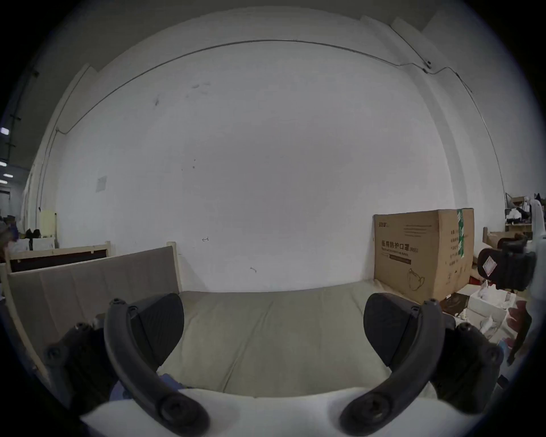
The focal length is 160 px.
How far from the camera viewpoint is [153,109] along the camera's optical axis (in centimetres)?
110.7

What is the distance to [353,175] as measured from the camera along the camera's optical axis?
1.096 m

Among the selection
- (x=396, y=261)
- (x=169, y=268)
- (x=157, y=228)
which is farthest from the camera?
(x=157, y=228)

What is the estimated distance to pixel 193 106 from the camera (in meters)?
1.107

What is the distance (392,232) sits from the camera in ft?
2.880

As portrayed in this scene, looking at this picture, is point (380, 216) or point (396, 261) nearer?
point (396, 261)

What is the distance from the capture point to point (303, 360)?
40.5 centimetres

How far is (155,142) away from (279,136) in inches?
43.84

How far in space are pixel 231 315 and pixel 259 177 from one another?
87.9 centimetres

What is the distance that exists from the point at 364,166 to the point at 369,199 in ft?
0.864

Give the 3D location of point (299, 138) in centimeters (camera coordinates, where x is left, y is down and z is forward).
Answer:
(-19.2, -60.5, 110.0)

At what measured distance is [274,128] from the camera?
1101mm

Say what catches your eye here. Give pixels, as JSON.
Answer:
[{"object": "blue garment", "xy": [173, 381]}]

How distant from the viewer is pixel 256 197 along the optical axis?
3.577ft

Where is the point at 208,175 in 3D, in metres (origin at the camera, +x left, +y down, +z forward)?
(0.473, -0.320, 1.092)

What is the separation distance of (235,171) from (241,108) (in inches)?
22.09

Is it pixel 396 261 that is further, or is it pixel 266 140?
pixel 266 140

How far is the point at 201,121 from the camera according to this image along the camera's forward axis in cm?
110.3
